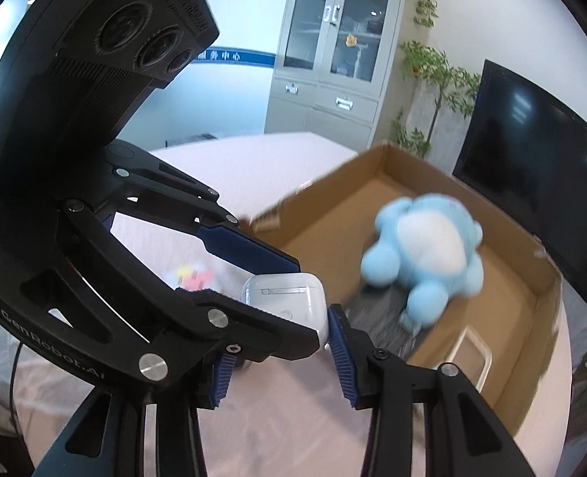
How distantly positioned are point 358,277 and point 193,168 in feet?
1.563

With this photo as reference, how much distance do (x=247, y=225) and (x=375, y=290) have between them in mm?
162

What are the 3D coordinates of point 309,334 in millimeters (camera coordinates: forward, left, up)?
(89, -6, -37)

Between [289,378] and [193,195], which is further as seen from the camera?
[289,378]

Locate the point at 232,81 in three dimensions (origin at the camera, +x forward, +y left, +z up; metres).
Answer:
(1.217, 0.356, 0.949)

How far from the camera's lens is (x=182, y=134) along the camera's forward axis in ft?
4.213

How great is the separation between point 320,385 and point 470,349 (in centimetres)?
20.2

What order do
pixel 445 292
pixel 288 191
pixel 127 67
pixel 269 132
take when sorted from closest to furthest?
pixel 127 67, pixel 445 292, pixel 288 191, pixel 269 132

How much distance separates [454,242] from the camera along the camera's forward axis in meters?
0.232

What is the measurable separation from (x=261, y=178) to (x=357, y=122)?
754mm

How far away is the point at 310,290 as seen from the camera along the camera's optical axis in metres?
0.115

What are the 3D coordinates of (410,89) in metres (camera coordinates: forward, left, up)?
(1.008, -0.626, 0.786)

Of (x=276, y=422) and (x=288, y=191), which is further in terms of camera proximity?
(x=288, y=191)

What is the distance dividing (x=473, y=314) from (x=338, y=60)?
125.2cm

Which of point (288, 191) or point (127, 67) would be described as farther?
point (288, 191)

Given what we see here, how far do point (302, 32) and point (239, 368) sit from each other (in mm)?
1567

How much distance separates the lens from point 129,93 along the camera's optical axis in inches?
2.79

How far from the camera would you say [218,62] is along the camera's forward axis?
3.517 ft

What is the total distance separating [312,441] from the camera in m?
0.170

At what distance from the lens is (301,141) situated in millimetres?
909

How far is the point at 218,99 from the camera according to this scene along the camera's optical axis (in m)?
1.255

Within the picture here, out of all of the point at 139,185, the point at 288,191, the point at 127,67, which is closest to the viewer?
the point at 127,67

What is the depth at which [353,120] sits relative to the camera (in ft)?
3.494
